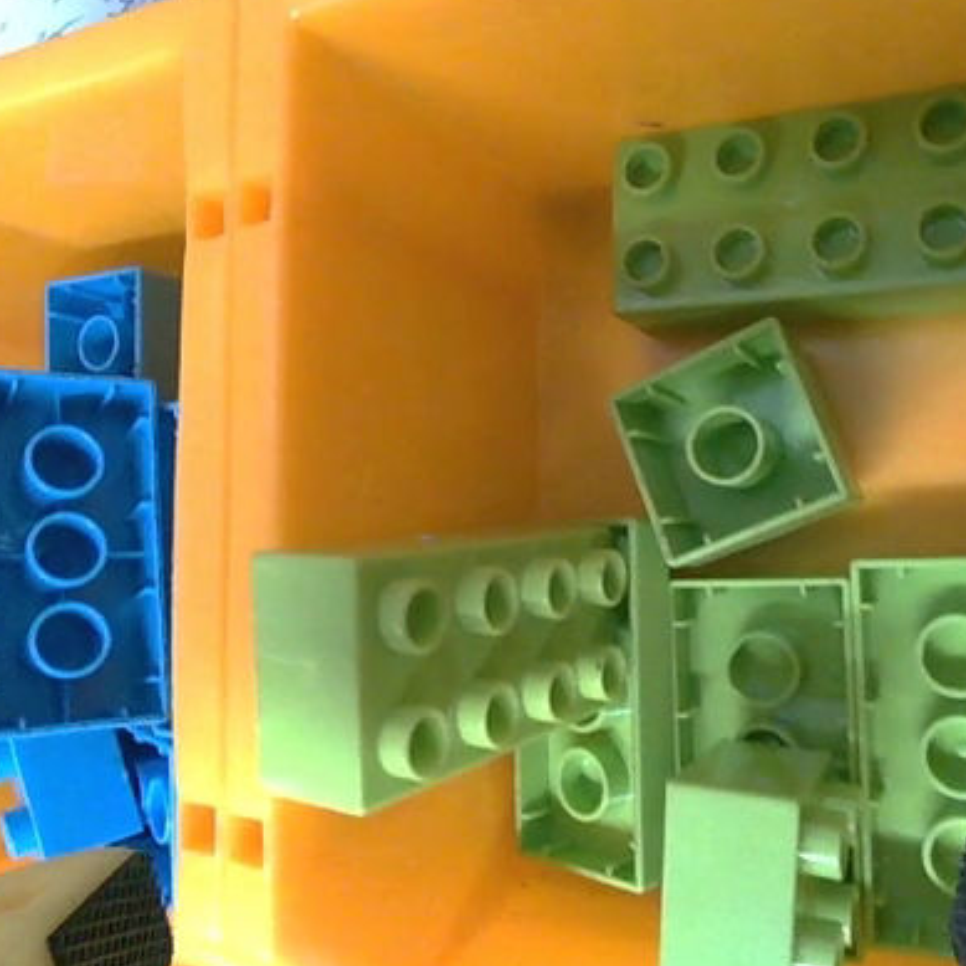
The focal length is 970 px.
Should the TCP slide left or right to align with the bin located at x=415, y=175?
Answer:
Left, I think.
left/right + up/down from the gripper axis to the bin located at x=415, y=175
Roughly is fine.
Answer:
Move the gripper 1in left and 2in up.
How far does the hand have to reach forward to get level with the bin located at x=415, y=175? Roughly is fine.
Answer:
The bin located at x=415, y=175: 4in.
